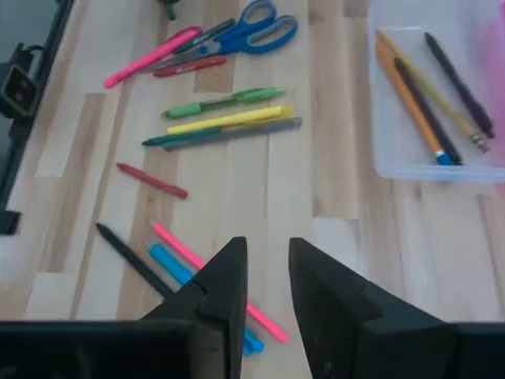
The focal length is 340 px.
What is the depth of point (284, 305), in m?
0.300
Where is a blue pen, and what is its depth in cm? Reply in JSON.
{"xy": [165, 262], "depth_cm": 31.8}
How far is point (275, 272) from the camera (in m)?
0.312
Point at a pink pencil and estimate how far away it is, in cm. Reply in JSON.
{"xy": [190, 32], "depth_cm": 41.8}
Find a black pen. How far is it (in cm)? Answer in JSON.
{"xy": [477, 111], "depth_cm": 34.0}
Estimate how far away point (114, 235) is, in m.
0.333
